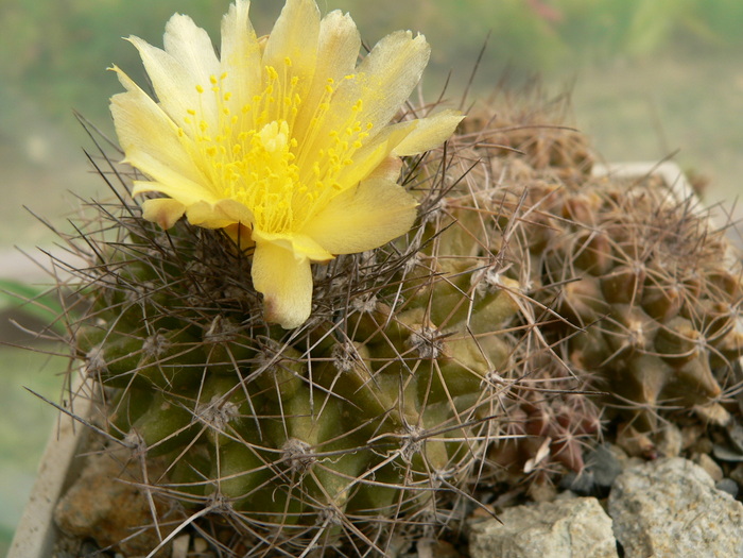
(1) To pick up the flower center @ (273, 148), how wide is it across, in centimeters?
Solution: 1.9 cm
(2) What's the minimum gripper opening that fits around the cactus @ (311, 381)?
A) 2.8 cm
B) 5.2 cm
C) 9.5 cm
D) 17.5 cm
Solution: B
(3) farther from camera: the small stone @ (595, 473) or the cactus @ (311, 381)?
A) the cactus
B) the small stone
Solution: B
